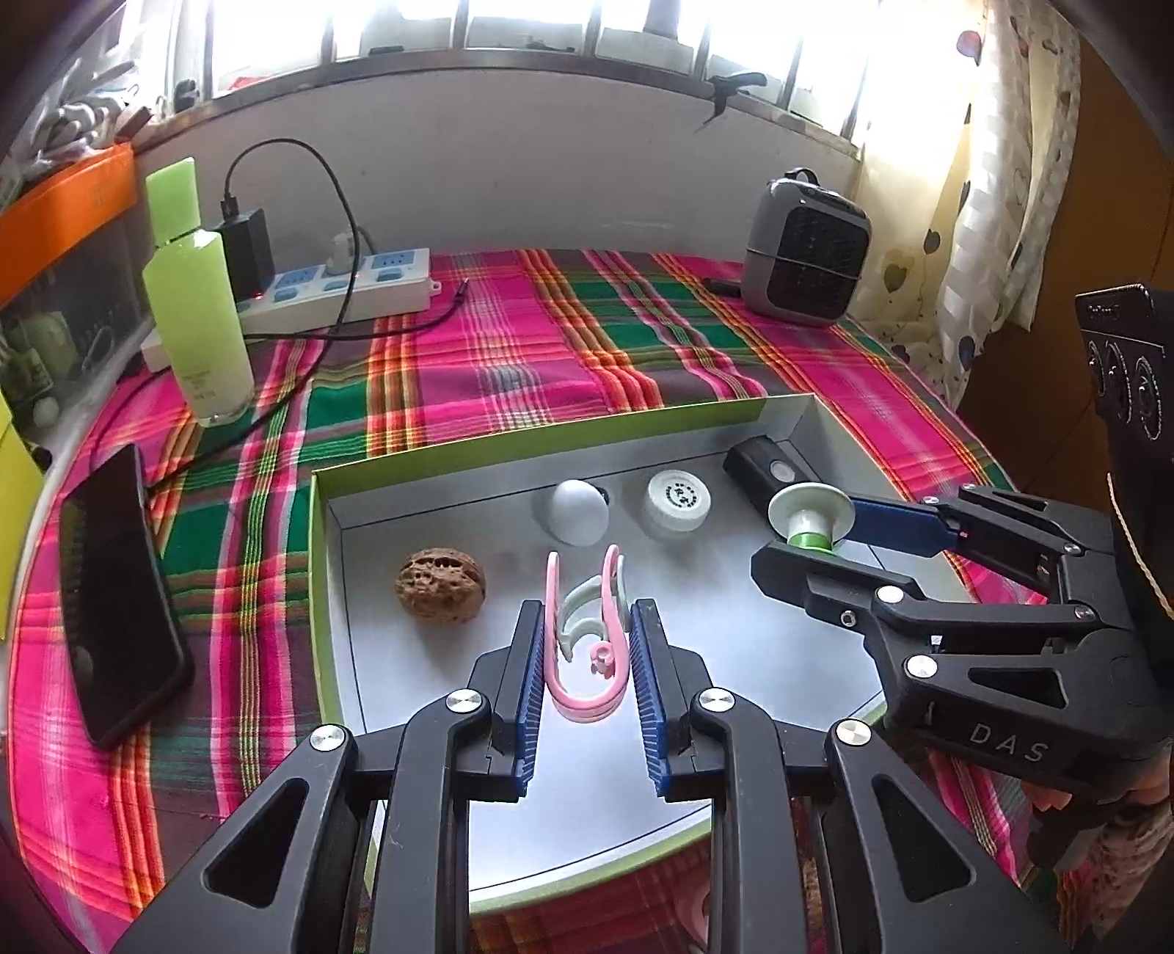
Can you estimate how far the grey heater at x=803, y=254 is from the shallow green-rimmed tray at x=326, y=573? -> It's about 398 millimeters.
How far apart, point to point, are the white round cap at x=676, y=503 and the walnut at x=442, y=588? -> It comes to 94 millimeters.
What's the actual width across the white round cap? -> I'd estimate 27 millimeters.
How wide is the white knob, so I know how far to open the claw? -> Looks like 24 millimeters.
Which one's nearer, the power strip or the grey heater? -> The power strip is closer to the camera.
